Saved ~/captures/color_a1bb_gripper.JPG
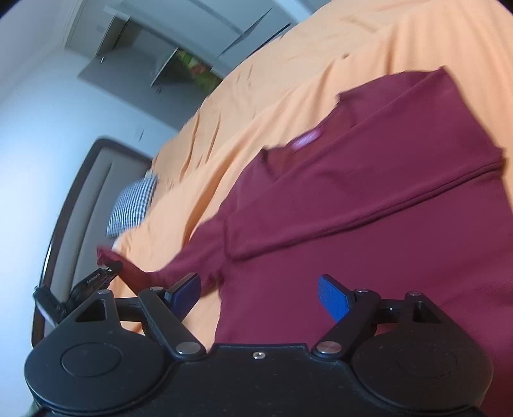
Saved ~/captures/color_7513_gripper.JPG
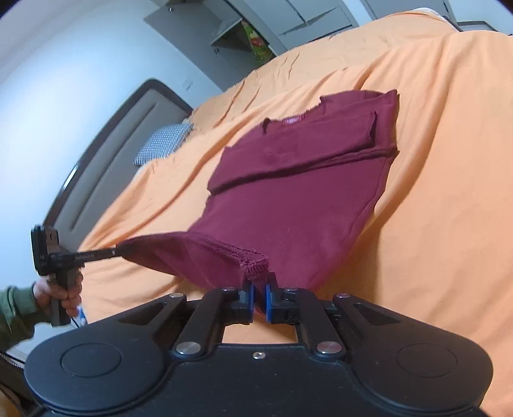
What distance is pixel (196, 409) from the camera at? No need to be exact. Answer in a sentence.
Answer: The distance between the camera and pixel (196, 409) comes out to 4 cm.
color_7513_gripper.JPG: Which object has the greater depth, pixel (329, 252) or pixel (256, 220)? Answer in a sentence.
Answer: Of the two, pixel (329, 252) and pixel (256, 220), the farther is pixel (256, 220).
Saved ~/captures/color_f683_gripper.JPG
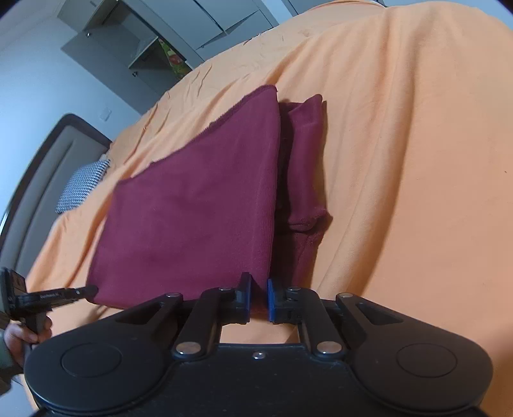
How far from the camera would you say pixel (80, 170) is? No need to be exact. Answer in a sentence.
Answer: Looking through the camera, pixel (80, 170) is about 139 cm away.
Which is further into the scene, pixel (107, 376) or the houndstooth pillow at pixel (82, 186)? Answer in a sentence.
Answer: Between pixel (107, 376) and the houndstooth pillow at pixel (82, 186), the object deeper in the scene is the houndstooth pillow at pixel (82, 186).
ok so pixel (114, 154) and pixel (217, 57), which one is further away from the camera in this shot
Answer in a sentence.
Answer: From the camera's viewpoint, the farther of pixel (114, 154) and pixel (217, 57) is pixel (114, 154).
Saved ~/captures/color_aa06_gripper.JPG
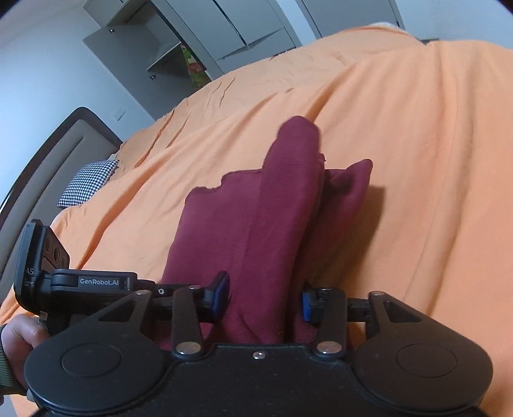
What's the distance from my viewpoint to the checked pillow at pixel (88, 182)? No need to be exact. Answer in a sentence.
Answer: The checked pillow at pixel (88, 182) lies at roughly 130 cm from the camera.
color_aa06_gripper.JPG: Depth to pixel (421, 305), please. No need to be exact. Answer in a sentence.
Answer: The distance between the camera and pixel (421, 305) comes out to 12 cm.
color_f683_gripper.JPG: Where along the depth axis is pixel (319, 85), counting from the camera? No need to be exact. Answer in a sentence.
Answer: From where the picture was taken, pixel (319, 85) is about 23 cm away.
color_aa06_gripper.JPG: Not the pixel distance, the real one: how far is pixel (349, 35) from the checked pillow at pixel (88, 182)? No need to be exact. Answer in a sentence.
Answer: Measured point to point, pixel (349, 35) and the checked pillow at pixel (88, 182) are 172 cm apart.
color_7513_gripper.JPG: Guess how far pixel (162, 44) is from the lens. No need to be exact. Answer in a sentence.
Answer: The distance from the camera to pixel (162, 44) is 204 cm.
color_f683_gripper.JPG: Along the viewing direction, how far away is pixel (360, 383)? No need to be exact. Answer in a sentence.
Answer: Relative to the camera, pixel (360, 383) sits at a depth of 4 cm.
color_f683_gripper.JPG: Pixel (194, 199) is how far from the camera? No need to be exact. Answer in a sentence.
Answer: The z-distance from the camera to pixel (194, 199) is 24 cm.
